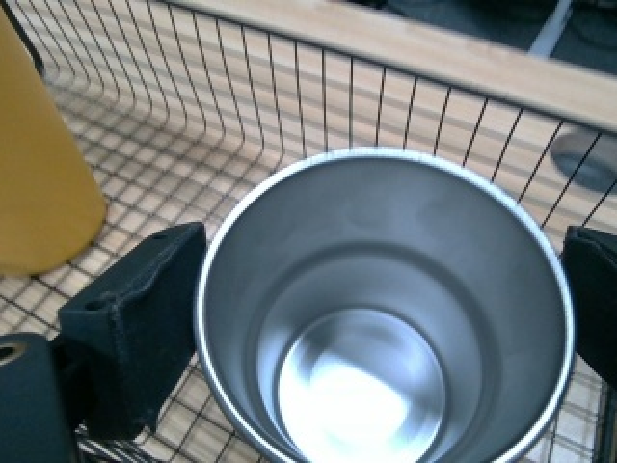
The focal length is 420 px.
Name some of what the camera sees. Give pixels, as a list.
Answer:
- steel cup (382,311)

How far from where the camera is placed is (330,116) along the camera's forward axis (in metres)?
0.249

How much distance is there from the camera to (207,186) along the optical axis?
0.223 m

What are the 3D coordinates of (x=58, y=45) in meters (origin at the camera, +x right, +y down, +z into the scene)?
(-0.170, -0.128, 0.301)

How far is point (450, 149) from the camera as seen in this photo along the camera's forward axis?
228 millimetres

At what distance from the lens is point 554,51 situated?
4.277 ft

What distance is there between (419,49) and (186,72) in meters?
0.159

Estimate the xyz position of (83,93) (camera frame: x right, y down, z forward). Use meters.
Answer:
(-0.140, -0.087, 0.276)

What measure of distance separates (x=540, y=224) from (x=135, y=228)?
19.7 cm

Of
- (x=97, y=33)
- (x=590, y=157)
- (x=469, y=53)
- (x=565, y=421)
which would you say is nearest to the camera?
(x=565, y=421)

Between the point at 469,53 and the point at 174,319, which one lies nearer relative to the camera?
the point at 174,319

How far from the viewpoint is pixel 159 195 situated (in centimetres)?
22.1

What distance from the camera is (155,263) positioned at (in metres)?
0.073

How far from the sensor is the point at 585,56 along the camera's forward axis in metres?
1.276

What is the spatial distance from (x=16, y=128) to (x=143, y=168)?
0.272 ft

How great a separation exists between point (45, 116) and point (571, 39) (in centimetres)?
165.0

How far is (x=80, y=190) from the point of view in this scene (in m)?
0.191

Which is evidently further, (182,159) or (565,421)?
(182,159)
